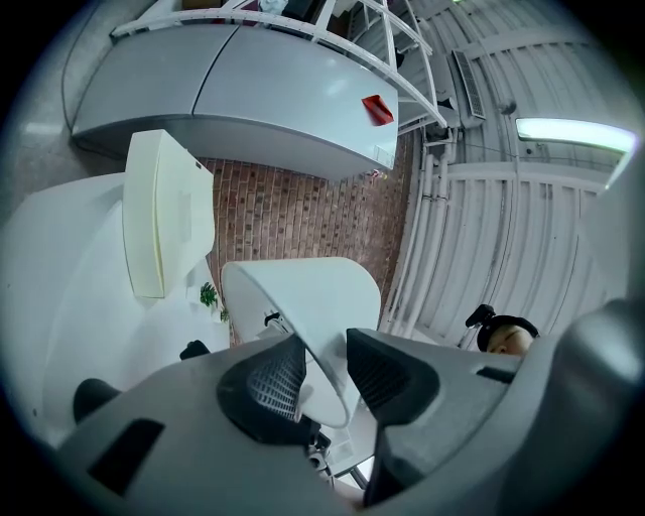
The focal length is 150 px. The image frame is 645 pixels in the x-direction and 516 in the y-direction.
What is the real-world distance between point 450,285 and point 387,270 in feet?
2.68

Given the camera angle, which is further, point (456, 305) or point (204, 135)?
point (456, 305)

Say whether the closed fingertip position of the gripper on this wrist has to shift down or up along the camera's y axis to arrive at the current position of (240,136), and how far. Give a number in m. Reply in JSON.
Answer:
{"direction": "up", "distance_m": 0.566}

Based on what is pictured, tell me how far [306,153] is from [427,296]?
2105mm

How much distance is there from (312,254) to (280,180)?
0.64 m

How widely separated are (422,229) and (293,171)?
1.41 meters

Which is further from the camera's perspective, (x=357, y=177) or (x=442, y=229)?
(x=442, y=229)

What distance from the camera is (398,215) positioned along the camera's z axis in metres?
1.65

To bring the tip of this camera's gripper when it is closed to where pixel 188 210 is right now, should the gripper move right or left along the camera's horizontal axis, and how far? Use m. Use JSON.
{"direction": "left", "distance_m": 0.283}

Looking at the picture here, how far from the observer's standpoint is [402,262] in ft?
5.81

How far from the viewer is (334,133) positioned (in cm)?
50.2

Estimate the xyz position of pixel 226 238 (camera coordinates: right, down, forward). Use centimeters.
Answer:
(-69.8, -12.5, 95.5)

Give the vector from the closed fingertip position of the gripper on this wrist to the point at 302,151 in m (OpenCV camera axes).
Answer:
(-0.118, -0.556, 0.534)

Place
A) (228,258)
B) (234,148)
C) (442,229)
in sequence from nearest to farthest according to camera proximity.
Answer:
(234,148) → (228,258) → (442,229)

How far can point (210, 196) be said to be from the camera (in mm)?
365

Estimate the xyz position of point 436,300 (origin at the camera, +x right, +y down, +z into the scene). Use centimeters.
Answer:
(141.8, 57.2, 165.4)

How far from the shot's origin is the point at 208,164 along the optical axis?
77.5 centimetres

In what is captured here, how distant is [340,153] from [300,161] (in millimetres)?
281

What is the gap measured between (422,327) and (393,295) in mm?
602

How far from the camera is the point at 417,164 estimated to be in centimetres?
156.7

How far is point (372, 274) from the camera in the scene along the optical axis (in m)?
1.67

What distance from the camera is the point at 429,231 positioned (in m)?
1.53

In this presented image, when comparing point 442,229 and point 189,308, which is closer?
point 189,308

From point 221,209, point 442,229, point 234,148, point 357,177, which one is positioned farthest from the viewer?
point 442,229

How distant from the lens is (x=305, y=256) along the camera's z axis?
126.2 centimetres

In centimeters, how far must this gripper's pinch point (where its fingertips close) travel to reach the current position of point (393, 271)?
194.3

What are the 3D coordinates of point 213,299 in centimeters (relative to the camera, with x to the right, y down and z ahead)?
(-34.9, 13.6, 40.0)
